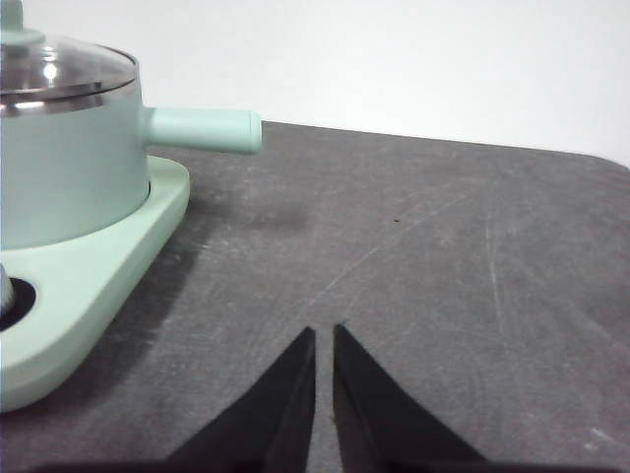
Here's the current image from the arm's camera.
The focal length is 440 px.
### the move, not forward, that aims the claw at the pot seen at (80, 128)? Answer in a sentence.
You point straight at the pot seen at (80, 128) after moving 5.5 inches to the left and 1.4 inches up.

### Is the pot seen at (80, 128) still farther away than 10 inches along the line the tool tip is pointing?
no

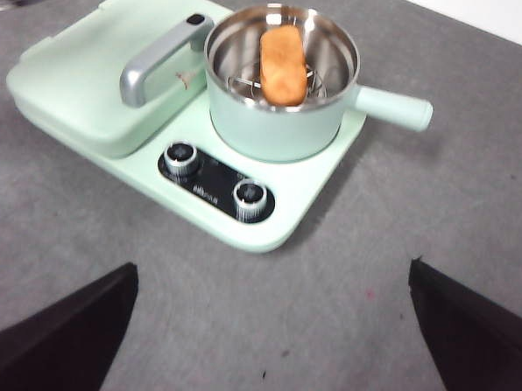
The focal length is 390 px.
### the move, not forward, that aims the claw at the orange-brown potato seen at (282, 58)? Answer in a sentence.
You point straight at the orange-brown potato seen at (282, 58) after moving 0.3 inches to the right and 1.7 inches up.

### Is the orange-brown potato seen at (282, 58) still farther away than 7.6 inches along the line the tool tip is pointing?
yes

